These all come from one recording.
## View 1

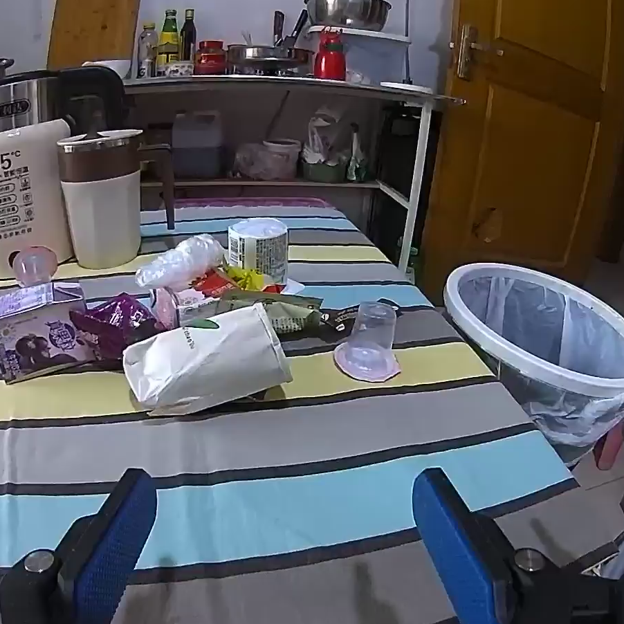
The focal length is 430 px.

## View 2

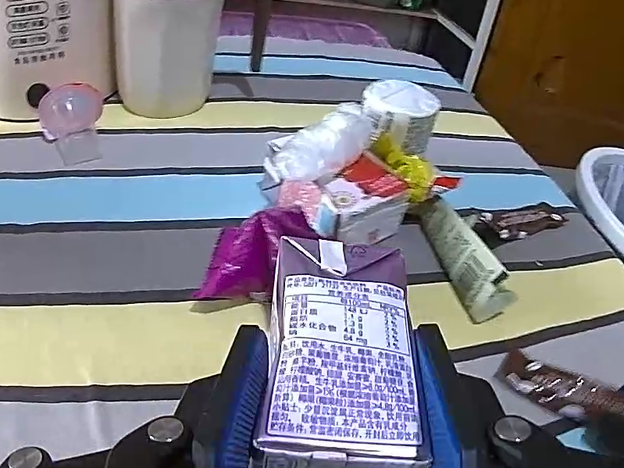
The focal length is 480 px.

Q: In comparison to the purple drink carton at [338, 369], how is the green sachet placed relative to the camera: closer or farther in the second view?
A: Farther
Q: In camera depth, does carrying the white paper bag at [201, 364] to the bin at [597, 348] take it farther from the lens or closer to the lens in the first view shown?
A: Farther
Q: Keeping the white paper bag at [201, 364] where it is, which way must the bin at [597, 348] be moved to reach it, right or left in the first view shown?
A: Left
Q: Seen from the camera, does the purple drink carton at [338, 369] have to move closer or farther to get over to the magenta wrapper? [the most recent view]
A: Farther
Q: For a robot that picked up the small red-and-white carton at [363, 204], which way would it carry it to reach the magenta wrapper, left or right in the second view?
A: Left
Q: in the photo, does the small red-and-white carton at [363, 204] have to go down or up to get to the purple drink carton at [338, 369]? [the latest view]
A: Down
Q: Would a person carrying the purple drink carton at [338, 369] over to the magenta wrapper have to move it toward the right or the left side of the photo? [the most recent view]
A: Left
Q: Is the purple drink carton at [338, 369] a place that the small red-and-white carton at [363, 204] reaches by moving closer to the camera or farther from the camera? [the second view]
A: Closer
